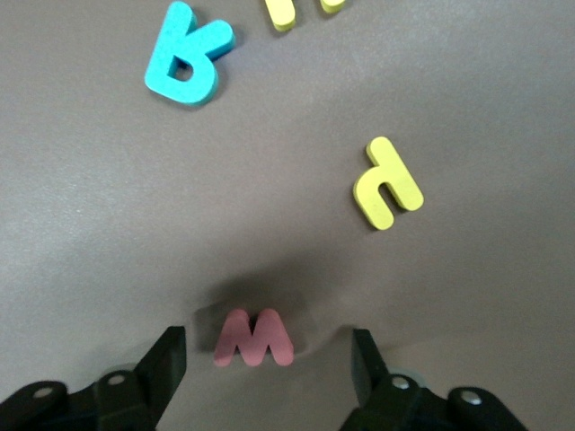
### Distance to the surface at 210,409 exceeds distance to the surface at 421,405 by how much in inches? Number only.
2.5

